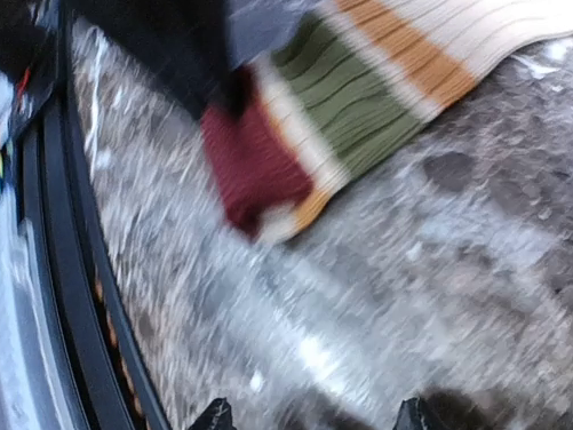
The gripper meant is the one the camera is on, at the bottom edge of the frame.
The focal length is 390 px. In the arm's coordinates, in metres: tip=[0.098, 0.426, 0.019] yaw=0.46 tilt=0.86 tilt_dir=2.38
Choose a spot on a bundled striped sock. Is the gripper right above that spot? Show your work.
Bundled striped sock: pixel (388, 53)
Going straight down, the gripper lands at: (334, 413)
Error right in the image ≈ 0.026 m
Error up in the image ≈ 0.115 m
Image right, in the arm's axes = (cos(yaw), sin(yaw)) = (cos(0.46), sin(0.46)) = (0.896, 0.444)
Image up, in the arm's axes = (-sin(yaw), cos(yaw)) = (-0.444, 0.896)
Move = error right × image right + error up × image up = 0.026 × (0.896, 0.444) + 0.115 × (-0.444, 0.896) = (-0.028, 0.115) m
New position = tip + move = (0.098, 0.426) + (-0.028, 0.115) = (0.070, 0.541) m
Distance to move = √((-0.028)² + 0.115²) = 0.118 m
Lined up (within 0.02 m)? 0.118 ≥ 0.02, so no
